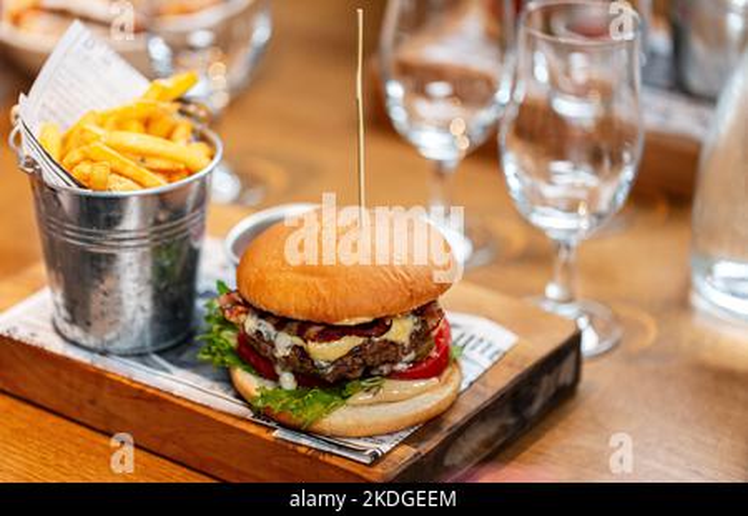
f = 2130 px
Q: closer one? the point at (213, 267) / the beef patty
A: Looks like the beef patty.
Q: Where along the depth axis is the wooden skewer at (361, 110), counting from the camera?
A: The depth is 106.4 centimeters.
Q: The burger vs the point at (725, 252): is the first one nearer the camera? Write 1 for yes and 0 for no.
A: 1
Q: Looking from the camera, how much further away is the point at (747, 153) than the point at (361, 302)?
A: Looks like 17.5 centimeters.
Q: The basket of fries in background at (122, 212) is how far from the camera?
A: 107.4 centimeters.
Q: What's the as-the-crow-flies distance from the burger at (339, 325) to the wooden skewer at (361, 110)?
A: roughly 11.0 centimeters
